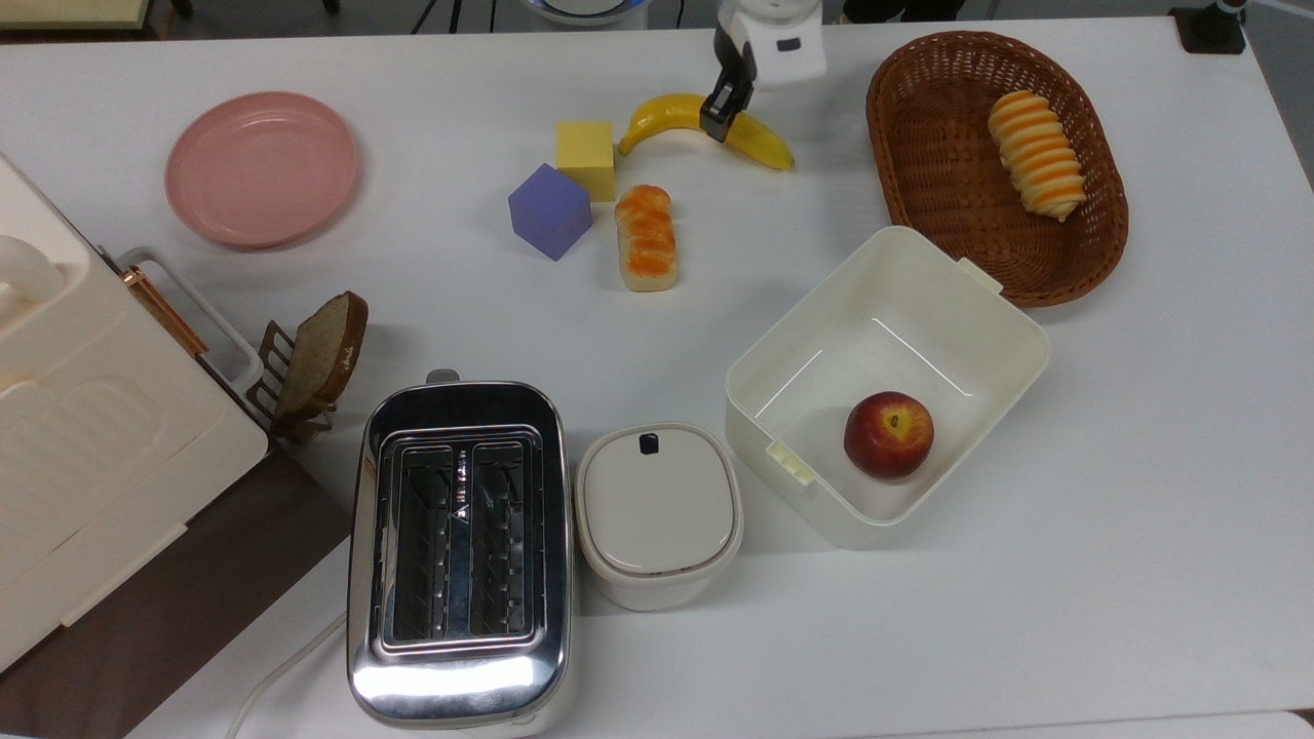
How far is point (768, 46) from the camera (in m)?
0.788
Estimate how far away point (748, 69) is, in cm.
86.3
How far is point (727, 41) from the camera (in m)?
0.850
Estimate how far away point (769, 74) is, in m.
0.789
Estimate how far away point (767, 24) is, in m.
0.787
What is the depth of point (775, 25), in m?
0.787
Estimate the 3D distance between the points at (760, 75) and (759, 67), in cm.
0.7
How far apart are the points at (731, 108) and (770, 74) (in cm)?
15.0
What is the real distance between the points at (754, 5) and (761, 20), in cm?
1.5
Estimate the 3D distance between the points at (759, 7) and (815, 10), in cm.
5.4
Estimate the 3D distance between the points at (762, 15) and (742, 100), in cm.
14.5
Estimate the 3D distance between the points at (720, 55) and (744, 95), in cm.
6.0
